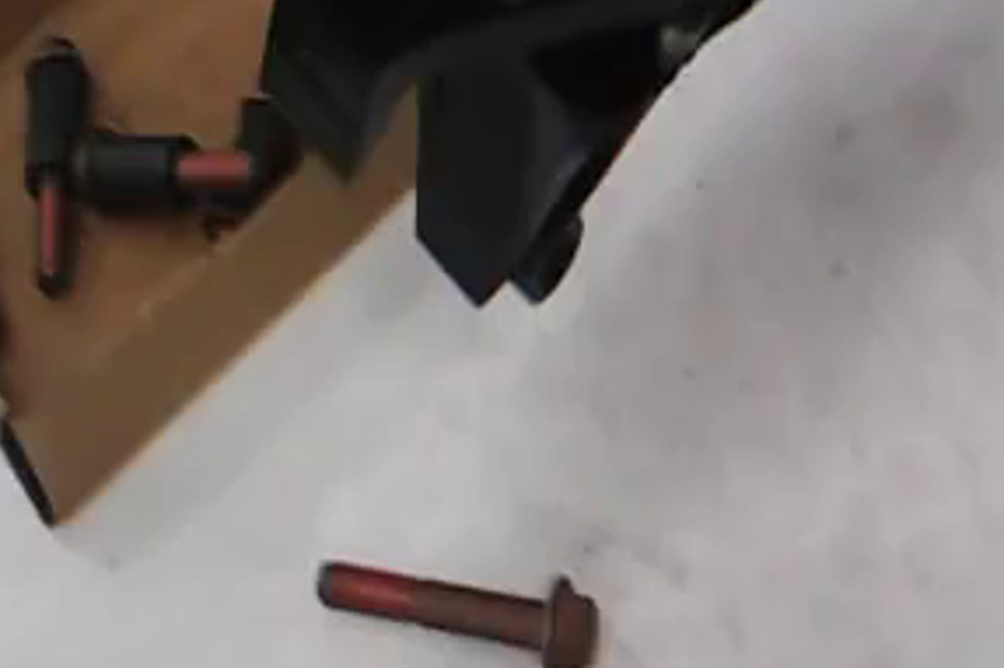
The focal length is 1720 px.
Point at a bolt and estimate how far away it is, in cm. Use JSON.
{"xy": [456, 613], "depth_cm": 37.8}
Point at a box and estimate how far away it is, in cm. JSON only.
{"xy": [131, 403], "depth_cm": 41.1}
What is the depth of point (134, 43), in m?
0.507
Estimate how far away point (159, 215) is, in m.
0.465
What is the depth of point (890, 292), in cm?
40.5
